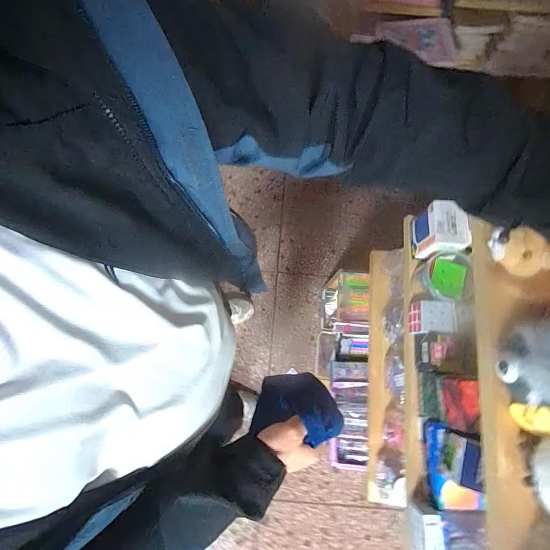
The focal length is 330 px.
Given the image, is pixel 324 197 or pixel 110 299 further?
pixel 324 197

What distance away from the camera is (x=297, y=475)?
4.414ft

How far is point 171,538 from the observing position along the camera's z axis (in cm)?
34.8

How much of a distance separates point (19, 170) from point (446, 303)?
1.918ft

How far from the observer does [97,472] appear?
28.4 centimetres

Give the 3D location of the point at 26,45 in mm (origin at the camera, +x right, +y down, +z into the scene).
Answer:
(-114, -106, 153)

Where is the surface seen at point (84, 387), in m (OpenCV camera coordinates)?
(-0.141, 0.083, 0.246)

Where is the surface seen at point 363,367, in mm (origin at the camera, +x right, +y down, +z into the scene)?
(259, 273, 978)

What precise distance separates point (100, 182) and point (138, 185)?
2.5 centimetres

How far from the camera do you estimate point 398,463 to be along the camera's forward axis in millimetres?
700

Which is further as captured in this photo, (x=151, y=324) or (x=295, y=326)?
(x=295, y=326)

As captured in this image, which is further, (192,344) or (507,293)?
(507,293)

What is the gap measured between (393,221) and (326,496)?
3.924ft

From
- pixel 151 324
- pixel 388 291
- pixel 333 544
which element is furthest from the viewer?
pixel 333 544

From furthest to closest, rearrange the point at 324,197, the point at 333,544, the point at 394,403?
the point at 324,197 > the point at 333,544 > the point at 394,403

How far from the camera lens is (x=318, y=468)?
1.342 m

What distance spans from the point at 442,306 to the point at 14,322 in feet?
1.875

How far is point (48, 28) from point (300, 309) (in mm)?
1387

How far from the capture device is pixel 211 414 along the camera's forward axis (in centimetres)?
41.0

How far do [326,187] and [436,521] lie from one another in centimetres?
137.6

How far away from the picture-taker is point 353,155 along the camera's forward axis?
0.271m

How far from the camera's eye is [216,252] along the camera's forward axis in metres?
0.394

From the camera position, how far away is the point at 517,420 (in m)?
0.353
